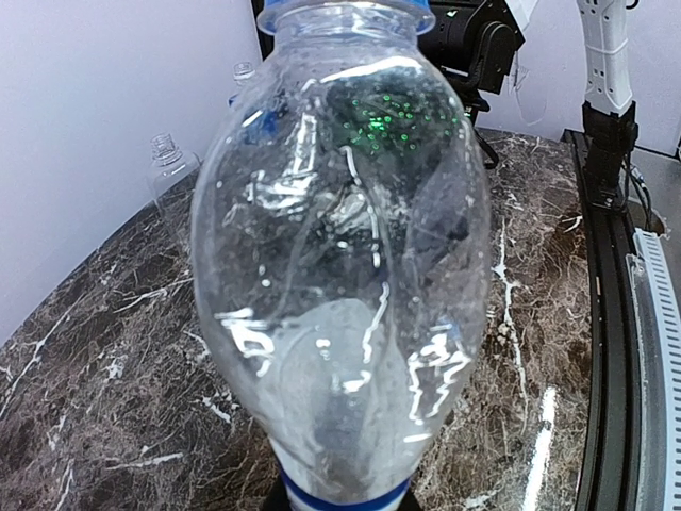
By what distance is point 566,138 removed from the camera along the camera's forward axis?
63.3 cm

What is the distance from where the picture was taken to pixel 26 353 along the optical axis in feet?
1.217

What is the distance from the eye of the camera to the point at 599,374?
0.268 m

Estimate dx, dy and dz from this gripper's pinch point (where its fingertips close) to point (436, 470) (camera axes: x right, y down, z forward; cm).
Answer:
(7.8, 11.0, 14.8)

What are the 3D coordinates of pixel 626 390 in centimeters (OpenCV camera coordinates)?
(27.4, 12.5, 24.7)

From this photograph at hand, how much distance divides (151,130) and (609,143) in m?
0.785

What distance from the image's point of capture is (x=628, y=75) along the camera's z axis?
332 mm

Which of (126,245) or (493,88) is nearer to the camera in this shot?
(493,88)

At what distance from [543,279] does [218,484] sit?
0.386 metres

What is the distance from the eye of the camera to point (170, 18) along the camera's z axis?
1.860 feet

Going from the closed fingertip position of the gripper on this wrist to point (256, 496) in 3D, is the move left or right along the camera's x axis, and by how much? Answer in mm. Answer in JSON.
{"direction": "left", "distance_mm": 18}

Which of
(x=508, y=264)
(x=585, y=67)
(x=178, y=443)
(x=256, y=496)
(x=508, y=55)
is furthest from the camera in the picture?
(x=585, y=67)

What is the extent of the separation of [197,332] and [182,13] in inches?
24.87

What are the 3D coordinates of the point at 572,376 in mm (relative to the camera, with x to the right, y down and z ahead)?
(222, 111, 274)

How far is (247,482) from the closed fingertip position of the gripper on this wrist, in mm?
215

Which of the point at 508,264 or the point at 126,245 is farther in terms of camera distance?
the point at 126,245

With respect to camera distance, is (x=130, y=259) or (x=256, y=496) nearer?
(x=256, y=496)

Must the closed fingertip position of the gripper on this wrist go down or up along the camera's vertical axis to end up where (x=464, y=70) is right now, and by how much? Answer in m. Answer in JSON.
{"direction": "up", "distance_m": 0.188}

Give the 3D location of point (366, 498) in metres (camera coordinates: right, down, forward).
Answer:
(0.006, 0.041, 0.052)

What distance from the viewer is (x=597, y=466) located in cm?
20.8

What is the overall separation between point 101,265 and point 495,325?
21.44 inches

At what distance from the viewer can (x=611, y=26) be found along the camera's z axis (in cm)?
28.4

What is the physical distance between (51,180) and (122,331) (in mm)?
295

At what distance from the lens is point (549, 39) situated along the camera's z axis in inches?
21.93

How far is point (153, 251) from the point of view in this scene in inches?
19.56

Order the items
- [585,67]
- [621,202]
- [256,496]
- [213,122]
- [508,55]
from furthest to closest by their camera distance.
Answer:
[213,122], [585,67], [621,202], [508,55], [256,496]

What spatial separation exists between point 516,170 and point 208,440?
0.574 meters
